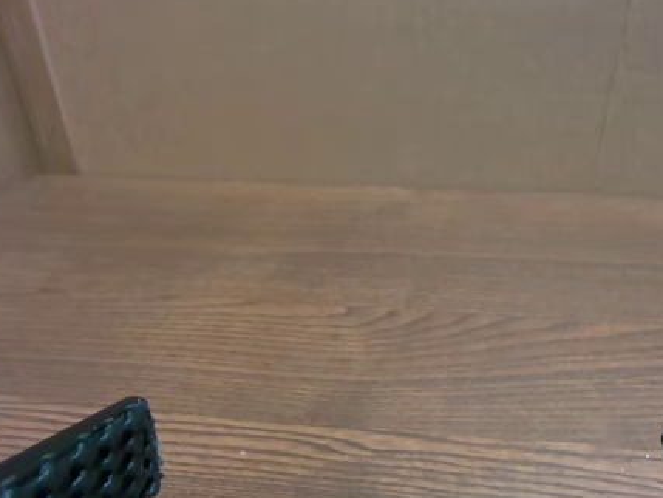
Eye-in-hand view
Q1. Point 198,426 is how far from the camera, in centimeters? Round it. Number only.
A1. 32

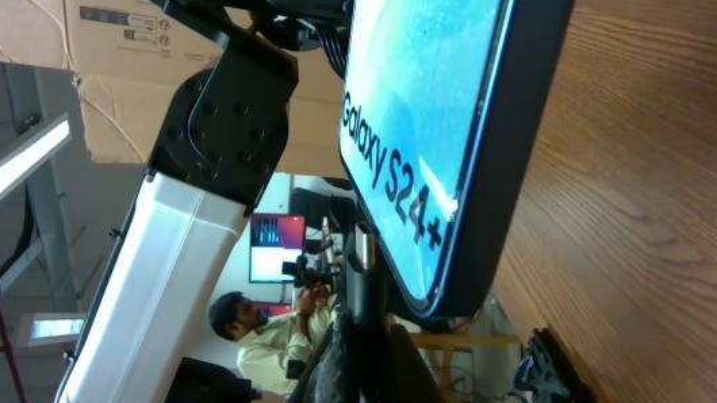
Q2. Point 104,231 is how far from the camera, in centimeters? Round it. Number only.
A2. 386

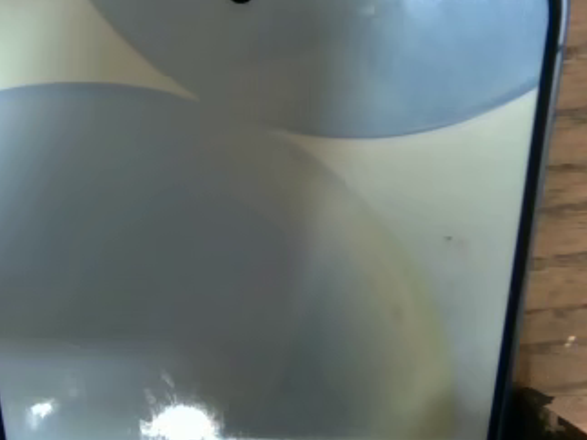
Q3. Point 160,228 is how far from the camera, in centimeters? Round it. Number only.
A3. 7

